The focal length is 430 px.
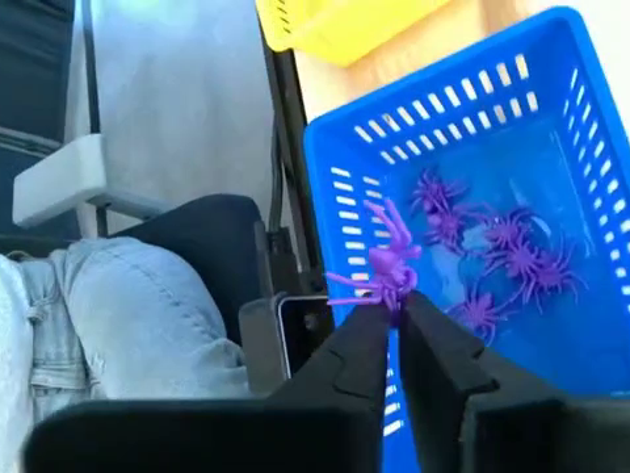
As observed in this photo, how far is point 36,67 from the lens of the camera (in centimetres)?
193.5

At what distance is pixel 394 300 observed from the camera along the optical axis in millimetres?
101

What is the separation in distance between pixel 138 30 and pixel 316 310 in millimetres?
1986

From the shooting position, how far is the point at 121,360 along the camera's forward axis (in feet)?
1.513

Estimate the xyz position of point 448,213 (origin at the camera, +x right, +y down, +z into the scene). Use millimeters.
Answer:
(66, -11, 205)

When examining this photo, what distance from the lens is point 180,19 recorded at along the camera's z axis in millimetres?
1679

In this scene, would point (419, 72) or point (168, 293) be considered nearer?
point (419, 72)

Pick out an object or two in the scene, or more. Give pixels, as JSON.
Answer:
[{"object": "purple spider", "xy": [383, 268]}]

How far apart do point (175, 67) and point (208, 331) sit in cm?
144.4

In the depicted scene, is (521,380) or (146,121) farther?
(146,121)

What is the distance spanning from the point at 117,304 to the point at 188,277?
0.088 meters

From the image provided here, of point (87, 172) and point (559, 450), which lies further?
point (87, 172)

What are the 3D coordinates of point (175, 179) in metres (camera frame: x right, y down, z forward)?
(-0.497, -0.205, 1.584)

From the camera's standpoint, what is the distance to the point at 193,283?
21.96 inches

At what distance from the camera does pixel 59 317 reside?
0.516 meters

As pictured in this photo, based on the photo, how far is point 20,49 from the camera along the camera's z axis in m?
1.898

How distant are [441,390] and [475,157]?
0.514 feet

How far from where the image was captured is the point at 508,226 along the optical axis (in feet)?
0.619
